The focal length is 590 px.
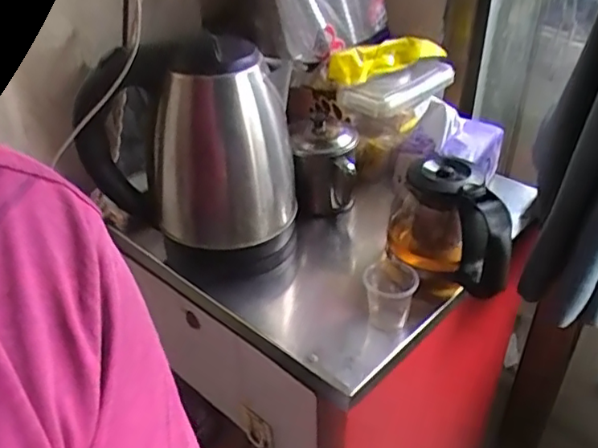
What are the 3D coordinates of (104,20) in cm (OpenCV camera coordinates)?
(-23.2, -24.4, 70.5)

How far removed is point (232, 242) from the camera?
0.64 metres

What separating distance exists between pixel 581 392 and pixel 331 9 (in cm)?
105.7

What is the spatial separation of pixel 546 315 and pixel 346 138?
12.54 inches

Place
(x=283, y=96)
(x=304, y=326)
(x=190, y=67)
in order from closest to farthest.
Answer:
(x=190, y=67) → (x=283, y=96) → (x=304, y=326)

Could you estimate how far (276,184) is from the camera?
0.65 metres

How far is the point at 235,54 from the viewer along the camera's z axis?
584 millimetres

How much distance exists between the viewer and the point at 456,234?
59.7 cm

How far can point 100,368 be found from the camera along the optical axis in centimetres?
22.5

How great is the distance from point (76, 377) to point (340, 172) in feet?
1.78

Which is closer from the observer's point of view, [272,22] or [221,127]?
[221,127]

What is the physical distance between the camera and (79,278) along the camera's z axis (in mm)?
229

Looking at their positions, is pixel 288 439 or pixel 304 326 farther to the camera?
pixel 304 326

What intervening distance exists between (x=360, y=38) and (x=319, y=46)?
11.1 cm

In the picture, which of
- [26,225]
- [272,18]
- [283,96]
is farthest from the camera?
[272,18]

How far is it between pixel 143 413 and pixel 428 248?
437 mm

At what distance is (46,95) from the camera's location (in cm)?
78.7

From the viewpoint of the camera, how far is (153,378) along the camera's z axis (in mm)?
265

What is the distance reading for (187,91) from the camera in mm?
573

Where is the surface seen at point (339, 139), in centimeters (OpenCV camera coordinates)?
(5.2, -10.9, 75.8)

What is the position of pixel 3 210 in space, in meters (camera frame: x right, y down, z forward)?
(-0.109, -0.005, 0.217)

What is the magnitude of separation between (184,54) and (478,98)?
71.4 cm

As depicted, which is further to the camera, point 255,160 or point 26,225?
point 255,160
